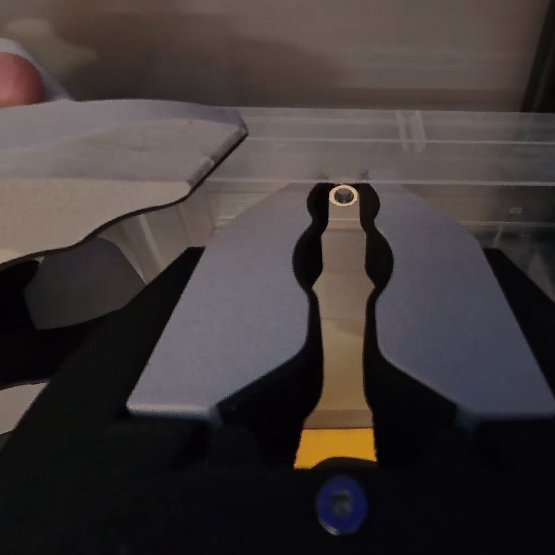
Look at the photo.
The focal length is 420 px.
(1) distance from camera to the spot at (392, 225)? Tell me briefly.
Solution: It's roughly 9.7 centimeters from the lens.
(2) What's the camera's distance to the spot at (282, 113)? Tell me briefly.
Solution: The camera is 11.5 centimeters from the spot at (282, 113).
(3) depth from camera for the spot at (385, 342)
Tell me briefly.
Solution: Estimated at 7.4 centimeters.
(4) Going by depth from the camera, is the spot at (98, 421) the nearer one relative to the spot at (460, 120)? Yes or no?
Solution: Yes.
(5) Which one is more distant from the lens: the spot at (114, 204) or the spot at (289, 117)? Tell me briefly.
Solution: The spot at (289, 117), I'd say.
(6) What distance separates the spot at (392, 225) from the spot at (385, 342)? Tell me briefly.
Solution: About 3.4 centimeters, straight-line.
